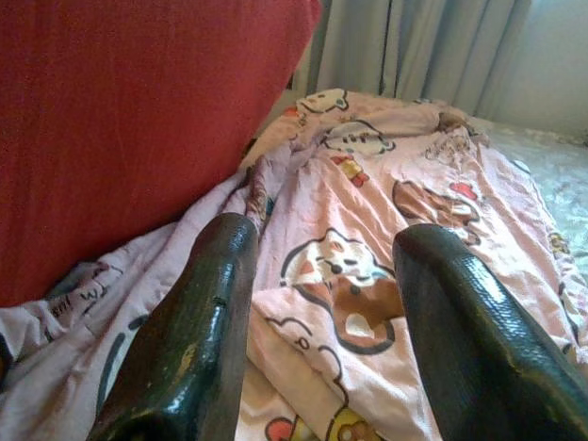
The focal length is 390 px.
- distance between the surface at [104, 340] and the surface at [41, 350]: 6.2 cm.
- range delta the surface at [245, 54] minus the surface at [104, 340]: 13.5 cm.
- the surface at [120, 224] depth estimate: 50.6 cm.
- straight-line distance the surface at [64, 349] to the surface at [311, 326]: 26.3 cm.
